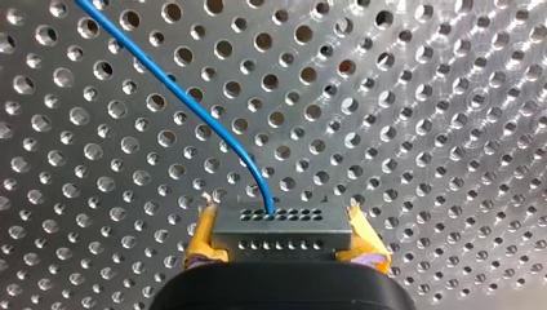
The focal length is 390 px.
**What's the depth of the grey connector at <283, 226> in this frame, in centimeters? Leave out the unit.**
12.2

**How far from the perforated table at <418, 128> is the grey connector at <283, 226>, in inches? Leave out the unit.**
5.3

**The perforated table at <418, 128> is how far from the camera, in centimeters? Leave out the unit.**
22.4

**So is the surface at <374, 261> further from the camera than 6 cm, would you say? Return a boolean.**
true

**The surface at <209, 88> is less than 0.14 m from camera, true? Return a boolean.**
false

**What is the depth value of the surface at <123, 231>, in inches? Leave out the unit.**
9.2

